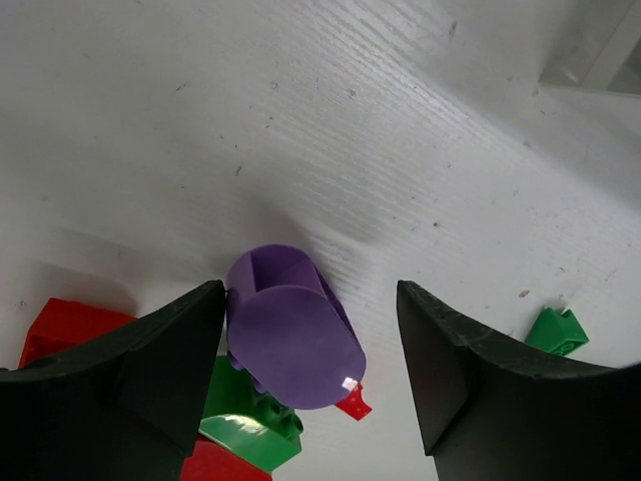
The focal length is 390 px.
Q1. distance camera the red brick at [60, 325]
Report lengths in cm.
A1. It's 13.1 centimeters away.

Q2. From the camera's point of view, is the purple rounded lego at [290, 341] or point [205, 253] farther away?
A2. Point [205, 253], it's more distant.

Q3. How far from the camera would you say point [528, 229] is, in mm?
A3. It's 179 millimeters away.

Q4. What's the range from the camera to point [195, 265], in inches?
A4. That's 5.9 inches.

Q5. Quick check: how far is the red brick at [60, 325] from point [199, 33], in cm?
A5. My estimate is 10.5 centimeters.

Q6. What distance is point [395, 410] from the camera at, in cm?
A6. It's 21.6 centimeters away.

